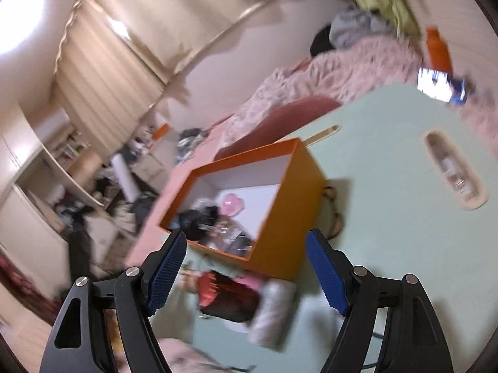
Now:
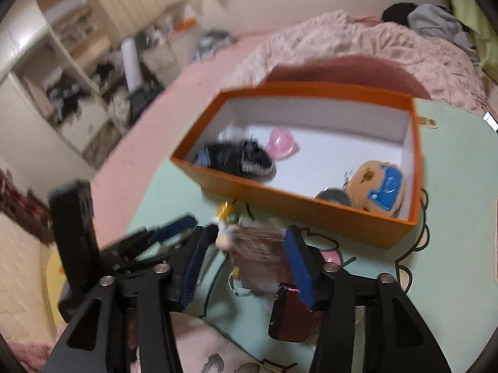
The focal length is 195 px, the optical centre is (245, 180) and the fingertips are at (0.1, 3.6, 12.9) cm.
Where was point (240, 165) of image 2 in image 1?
[197, 226]
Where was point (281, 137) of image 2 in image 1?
[231, 200]
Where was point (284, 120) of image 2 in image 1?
[233, 185]
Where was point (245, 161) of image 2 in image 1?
[204, 224]
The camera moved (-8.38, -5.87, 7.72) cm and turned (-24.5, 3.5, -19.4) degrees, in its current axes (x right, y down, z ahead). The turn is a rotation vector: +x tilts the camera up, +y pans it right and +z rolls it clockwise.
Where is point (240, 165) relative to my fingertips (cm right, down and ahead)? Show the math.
Same point in image 1: (197, 226)
Lens distortion: small
Corrected for the turn = (197, 226) rotated by (24.5, -3.5, 19.4) degrees = (185, 122)
Disparity in x = 185 - 240 = -55 px
Pixels from centre = 185 - 245 = -60 px
Depth = (focal length · move right - pixels from centre · move ahead) / disparity = (195 · (-8.38) - (-60) · 7.72) / (-55) = (-1634.1 - (-463.2)) / (-55) = -1170.9 / (-55) = 21.3 cm
Right of the camera = (x - centre x) · depth / focal length = (240 - 245) · 21.3 / 195 = -0.5 cm
Down from the camera = (y - centre y) · depth / focal length = (165 - 180) · 21.3 / 195 = -1.6 cm
Offset = (right, down, depth) - fingertips = (-0.5, -1.6, 21.3) - (0.1, 3.6, 12.9) = (-0.6, -5.2, 8.4) cm
Would the fingertips close on that exact spot? no
